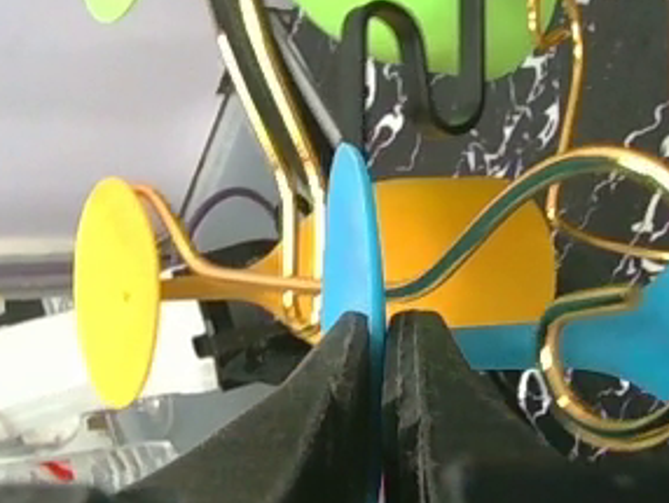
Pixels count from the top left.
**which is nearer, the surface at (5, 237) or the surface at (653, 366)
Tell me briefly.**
the surface at (653, 366)

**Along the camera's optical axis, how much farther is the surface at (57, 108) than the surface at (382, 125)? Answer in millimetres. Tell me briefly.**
149 mm behind.

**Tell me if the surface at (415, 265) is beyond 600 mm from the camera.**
No

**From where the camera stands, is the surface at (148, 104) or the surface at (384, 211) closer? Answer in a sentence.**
Pretty sure it's the surface at (384, 211).

